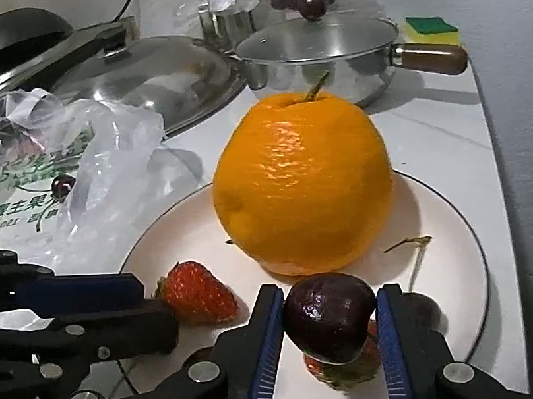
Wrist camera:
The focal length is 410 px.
Which would a lidar pulse from the camera bounce back from sooner: the saucepan or the orange at pixel column 303, row 178?
The orange
If the centre marker had to be moved to sit on the saucepan, should the marker go left or right?
Right
